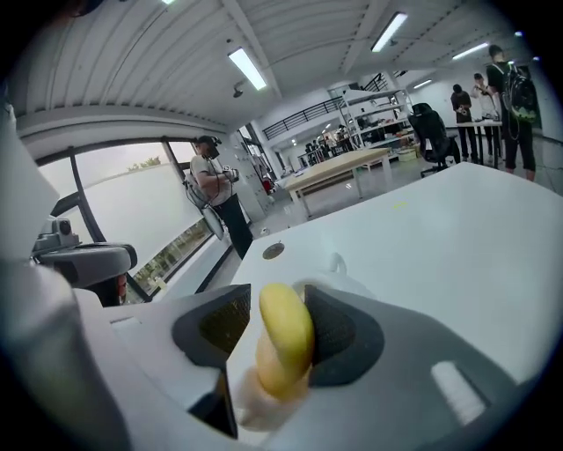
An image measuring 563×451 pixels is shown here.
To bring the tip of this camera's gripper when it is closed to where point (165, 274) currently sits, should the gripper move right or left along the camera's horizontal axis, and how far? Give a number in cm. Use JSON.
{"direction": "left", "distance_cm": 161.7}

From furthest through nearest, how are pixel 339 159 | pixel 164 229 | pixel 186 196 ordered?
1. pixel 186 196
2. pixel 164 229
3. pixel 339 159

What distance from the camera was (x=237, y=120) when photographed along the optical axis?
2.998 meters

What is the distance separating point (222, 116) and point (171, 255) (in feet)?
10.452

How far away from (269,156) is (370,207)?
4.577 metres

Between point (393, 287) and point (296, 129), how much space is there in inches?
188.12

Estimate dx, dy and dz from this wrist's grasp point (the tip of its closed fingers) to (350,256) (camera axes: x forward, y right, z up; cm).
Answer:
(8.9, 11.9, -0.3)

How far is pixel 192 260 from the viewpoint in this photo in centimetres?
172.3

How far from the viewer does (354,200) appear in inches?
72.20

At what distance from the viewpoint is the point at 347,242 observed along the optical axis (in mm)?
222

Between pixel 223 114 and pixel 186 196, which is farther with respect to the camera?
pixel 223 114

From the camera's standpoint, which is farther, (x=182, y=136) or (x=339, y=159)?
(x=182, y=136)

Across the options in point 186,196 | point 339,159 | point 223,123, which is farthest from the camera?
point 223,123

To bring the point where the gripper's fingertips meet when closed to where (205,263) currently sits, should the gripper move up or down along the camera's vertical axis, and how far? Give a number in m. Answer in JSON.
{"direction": "down", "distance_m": 0.588}

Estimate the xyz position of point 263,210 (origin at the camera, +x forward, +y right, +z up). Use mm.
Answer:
(3012, -395, 263)

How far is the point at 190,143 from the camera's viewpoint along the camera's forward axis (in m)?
2.349

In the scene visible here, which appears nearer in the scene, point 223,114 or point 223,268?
point 223,268

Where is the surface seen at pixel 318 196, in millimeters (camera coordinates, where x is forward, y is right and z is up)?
(2695, 778, 516)

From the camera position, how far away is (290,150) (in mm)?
4210

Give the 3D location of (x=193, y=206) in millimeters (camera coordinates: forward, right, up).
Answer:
(2119, -1543, 267)

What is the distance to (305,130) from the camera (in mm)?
3772

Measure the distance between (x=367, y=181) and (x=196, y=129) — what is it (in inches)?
140.95

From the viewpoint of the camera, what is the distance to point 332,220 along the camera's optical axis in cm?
30.4

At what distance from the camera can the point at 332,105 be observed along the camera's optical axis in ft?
10.621

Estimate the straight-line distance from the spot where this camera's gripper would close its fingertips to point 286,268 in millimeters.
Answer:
141

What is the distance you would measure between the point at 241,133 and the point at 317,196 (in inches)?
135.74

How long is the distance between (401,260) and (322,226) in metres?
0.181
